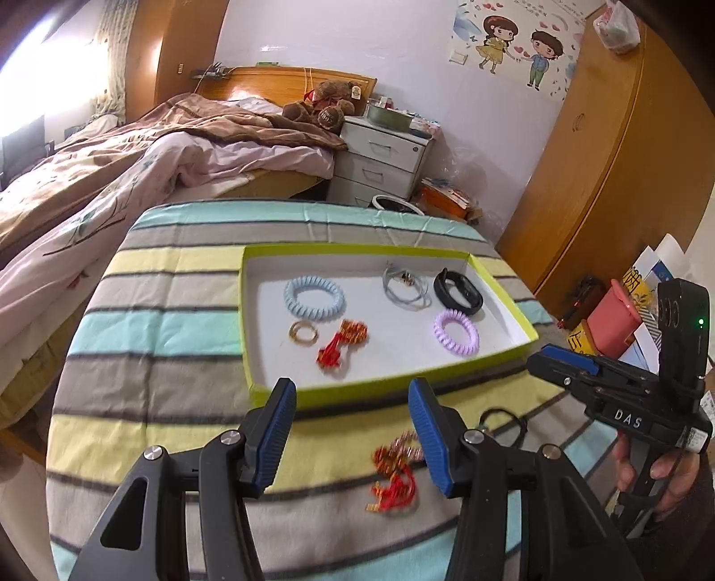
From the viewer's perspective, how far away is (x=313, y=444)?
161 mm

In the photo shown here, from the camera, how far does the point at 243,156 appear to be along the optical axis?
28.41 inches

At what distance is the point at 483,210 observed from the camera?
58.23 inches

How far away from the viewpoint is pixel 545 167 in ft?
3.391

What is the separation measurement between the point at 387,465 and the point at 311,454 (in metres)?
0.049

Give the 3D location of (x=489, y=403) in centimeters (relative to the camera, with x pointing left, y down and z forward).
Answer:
(-12.1, 8.1, 21.7)

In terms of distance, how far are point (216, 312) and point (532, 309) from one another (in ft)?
1.317

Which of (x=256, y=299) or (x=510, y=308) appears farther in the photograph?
(x=510, y=308)

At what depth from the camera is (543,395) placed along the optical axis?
23.6cm

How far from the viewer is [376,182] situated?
3.881 ft

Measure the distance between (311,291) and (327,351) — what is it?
0.253 feet

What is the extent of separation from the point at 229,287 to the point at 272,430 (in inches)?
7.44

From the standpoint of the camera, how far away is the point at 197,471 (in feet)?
0.209

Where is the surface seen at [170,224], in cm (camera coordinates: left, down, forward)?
(23.9, -11.5, 28.5)

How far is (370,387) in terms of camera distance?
0.176 metres

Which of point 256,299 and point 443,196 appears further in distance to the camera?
point 443,196

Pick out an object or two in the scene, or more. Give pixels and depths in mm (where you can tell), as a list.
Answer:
- red tasselled ornament (332,351): 203 mm
- gold ring (303,332)
- grey cord (405,291)
- light blue coil band (314,297)
- black wristband (458,293)
- pink bin (615,326)

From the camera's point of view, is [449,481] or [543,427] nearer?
[449,481]
